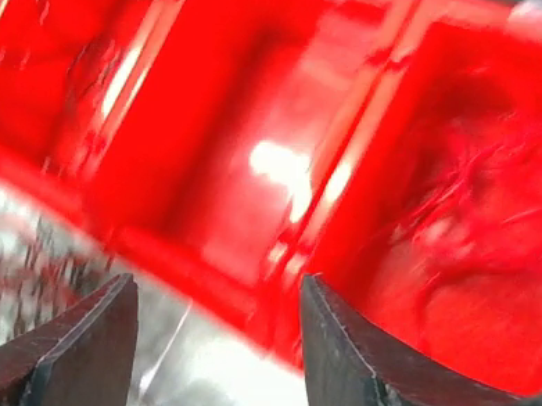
A string stretched from pixel (x=56, y=60) to pixel (x=537, y=284) would measure 32.1 centimeters.
Given pixel (x=92, y=108) and pixel (x=537, y=284), the farther one from the lens is pixel (x=92, y=108).
Of the two, pixel (x=4, y=100) and pixel (x=502, y=306), the farther is pixel (x=4, y=100).
From where the picture was taken, pixel (x=56, y=60) is about 36.4 centimeters away.
From pixel (x=92, y=108) to pixel (x=441, y=27) it is 24.6 centimeters.
Pixel (x=441, y=27) lies at roughly 23.5 centimeters from the camera.
Taking depth into account, pixel (x=236, y=265) and pixel (x=4, y=100) are 18.6 centimeters apart.
